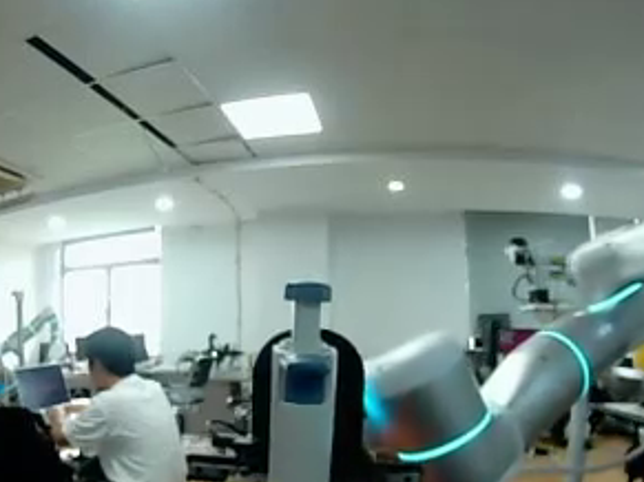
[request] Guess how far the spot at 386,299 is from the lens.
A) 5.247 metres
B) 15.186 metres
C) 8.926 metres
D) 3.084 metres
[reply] A
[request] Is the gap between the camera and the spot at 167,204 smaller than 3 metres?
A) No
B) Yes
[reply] A
